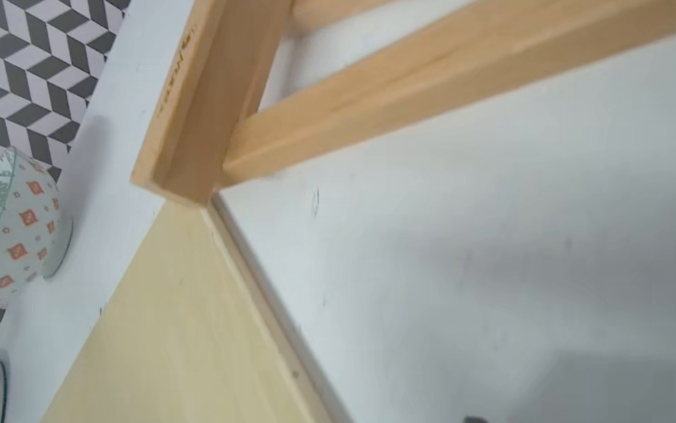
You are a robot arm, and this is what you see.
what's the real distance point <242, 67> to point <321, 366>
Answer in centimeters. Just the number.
11.6
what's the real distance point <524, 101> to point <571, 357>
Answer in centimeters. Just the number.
6.2
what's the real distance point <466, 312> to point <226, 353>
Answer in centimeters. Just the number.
10.0
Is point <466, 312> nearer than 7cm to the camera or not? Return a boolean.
false
